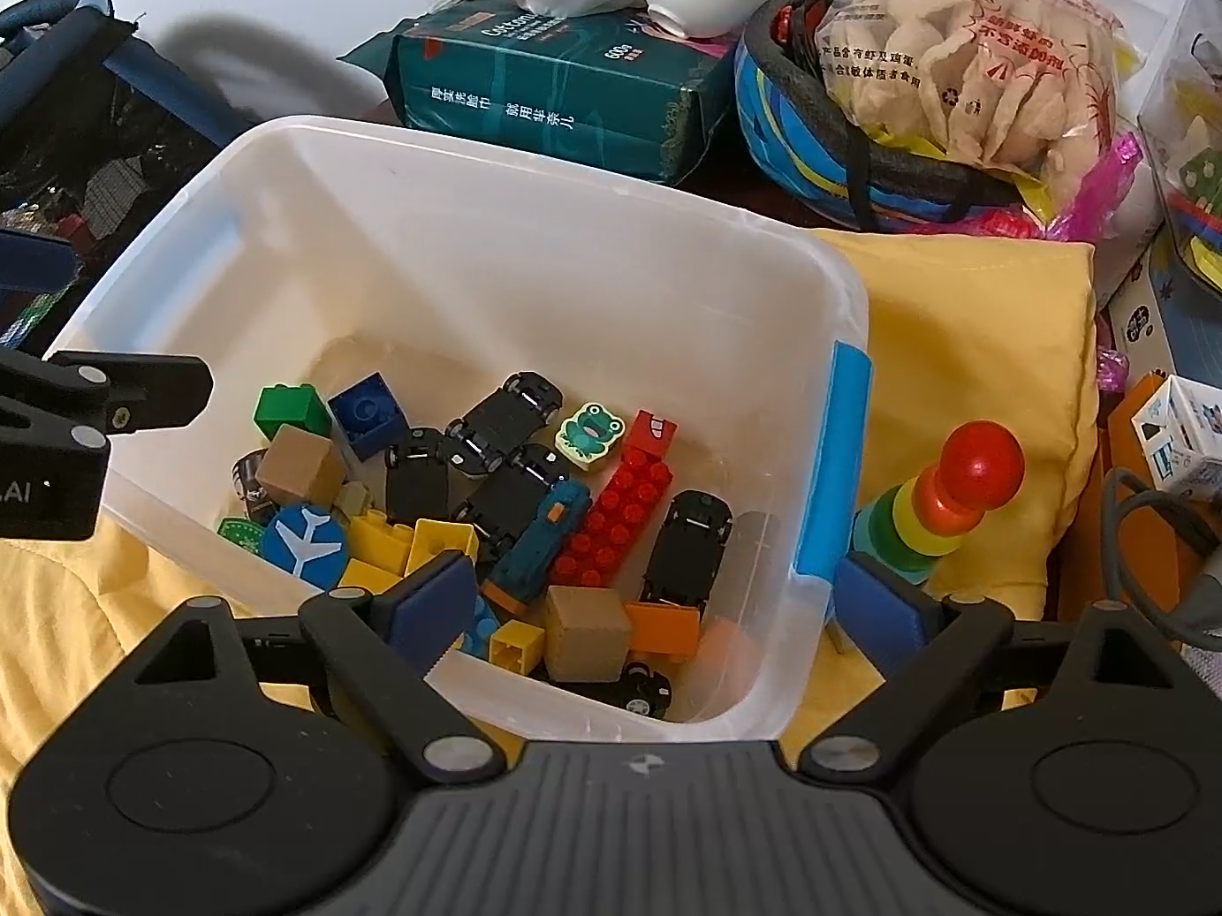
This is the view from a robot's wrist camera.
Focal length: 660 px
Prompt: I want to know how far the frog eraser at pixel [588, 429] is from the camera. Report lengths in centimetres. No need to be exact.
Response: It's 30 centimetres away.

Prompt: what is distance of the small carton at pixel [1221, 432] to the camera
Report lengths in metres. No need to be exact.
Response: Maybe 0.22 metres.

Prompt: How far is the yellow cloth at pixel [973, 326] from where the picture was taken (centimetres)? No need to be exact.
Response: Its depth is about 31 centimetres.

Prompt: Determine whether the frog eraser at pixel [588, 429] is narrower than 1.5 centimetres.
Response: No.

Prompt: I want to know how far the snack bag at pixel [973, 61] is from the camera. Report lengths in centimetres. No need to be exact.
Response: I'd estimate 32 centimetres.

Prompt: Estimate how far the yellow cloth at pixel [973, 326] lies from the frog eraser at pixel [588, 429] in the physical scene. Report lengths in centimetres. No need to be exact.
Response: Close to 20 centimetres.

